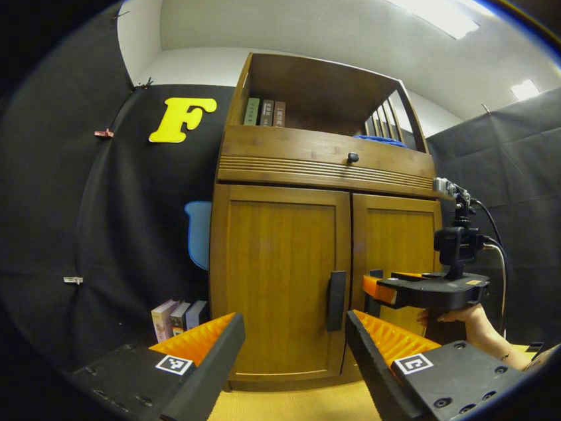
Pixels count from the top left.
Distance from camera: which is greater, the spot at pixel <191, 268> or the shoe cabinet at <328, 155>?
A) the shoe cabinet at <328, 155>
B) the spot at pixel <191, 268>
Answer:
B
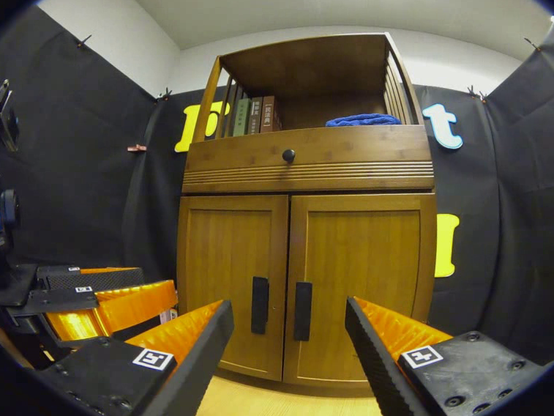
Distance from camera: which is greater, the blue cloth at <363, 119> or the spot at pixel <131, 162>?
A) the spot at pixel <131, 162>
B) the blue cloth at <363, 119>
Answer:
A
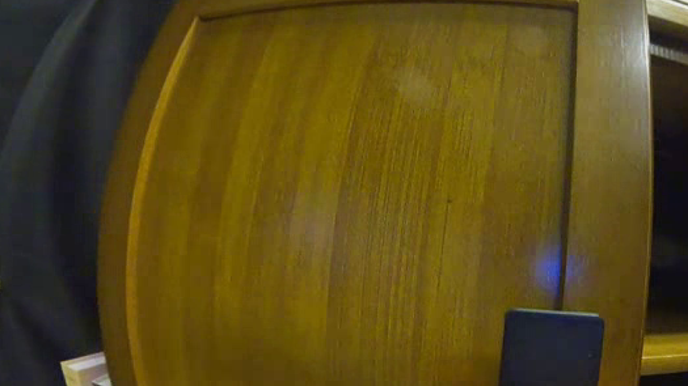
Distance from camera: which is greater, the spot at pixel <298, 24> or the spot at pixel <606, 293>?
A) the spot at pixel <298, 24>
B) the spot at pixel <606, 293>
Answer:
A
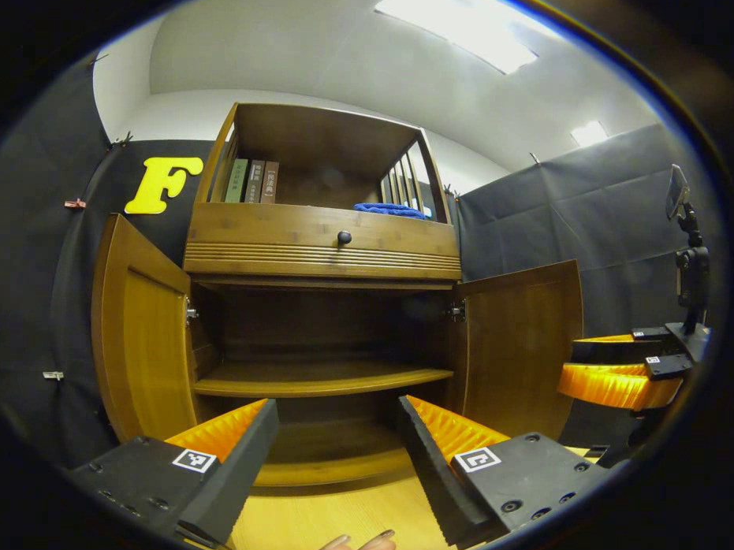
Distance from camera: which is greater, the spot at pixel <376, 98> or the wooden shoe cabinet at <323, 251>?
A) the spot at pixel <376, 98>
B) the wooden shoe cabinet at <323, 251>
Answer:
A
